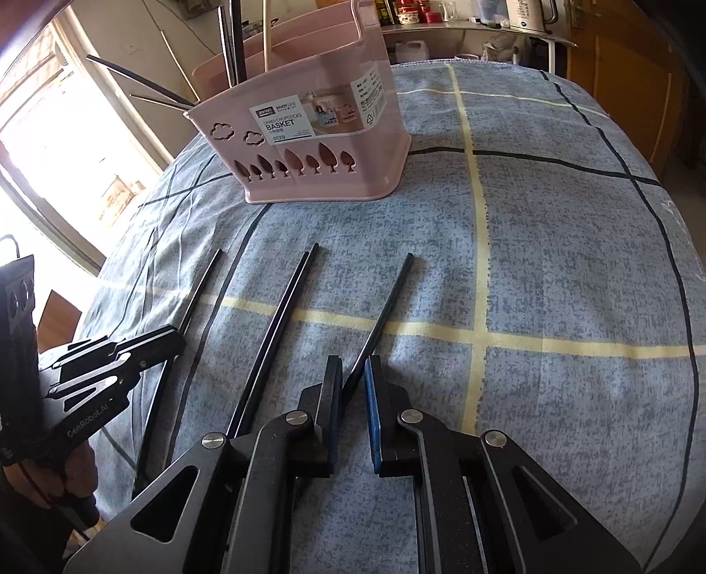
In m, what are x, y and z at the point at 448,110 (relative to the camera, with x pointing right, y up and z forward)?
(0.103, 0.197, 0.224)

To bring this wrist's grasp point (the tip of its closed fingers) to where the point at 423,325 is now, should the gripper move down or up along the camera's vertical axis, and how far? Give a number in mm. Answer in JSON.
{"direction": "up", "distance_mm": 22}

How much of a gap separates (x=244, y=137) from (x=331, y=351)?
16.4 cm

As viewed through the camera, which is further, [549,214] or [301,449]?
[549,214]

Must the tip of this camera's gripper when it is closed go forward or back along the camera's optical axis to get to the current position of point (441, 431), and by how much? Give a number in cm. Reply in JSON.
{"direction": "back", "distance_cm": 5.8}

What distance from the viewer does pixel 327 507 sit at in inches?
3.92

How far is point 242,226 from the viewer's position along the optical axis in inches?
8.47

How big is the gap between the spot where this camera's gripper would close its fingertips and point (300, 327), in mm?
41

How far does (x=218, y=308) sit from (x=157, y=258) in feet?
0.472

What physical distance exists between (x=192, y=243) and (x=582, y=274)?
31.0cm

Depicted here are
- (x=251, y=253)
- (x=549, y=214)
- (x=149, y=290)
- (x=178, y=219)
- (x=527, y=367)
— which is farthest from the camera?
(x=178, y=219)

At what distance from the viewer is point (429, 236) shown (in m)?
0.153

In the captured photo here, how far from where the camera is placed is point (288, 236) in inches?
7.43

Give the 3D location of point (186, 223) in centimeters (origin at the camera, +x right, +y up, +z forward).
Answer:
(-18.3, 8.1, 25.4)

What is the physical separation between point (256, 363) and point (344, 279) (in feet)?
0.234

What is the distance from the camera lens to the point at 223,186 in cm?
26.6

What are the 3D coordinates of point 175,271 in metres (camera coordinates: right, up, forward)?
(-0.167, 0.024, 0.220)

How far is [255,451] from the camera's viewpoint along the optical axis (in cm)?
6.2

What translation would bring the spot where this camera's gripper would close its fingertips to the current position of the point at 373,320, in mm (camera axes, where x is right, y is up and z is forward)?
(10, 24, 10)

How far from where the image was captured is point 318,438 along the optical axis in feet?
0.241

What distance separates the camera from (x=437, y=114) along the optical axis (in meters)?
0.222

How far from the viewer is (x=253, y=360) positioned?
0.150 meters

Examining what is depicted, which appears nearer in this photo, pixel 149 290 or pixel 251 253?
pixel 251 253

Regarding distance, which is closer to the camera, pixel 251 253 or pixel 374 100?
pixel 374 100

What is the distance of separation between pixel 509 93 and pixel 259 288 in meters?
0.363

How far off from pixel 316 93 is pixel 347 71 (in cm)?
2.3

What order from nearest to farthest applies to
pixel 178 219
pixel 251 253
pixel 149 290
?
pixel 251 253
pixel 149 290
pixel 178 219
